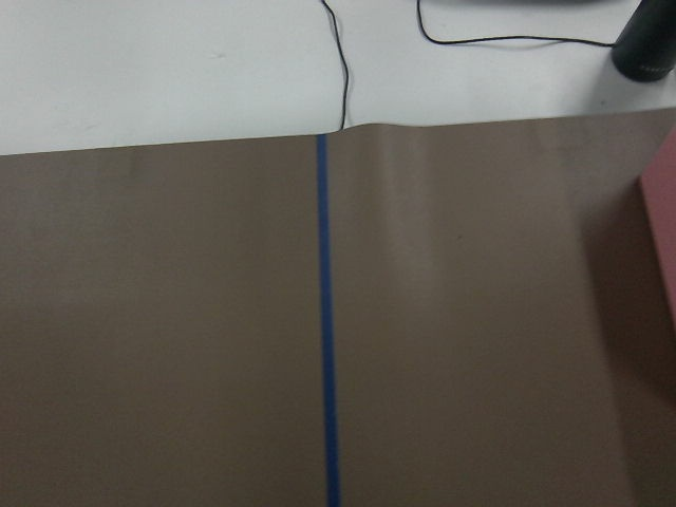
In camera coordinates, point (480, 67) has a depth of 608 millimeters.
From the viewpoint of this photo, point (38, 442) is 413 millimeters away.
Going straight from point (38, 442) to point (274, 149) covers 330 millimeters.
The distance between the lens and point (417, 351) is 402 millimeters.
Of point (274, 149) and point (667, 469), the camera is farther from point (274, 149).
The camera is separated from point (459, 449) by 375 millimeters.
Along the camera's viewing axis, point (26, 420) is 420 millimeters out.
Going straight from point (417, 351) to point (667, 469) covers 196 millimeters.
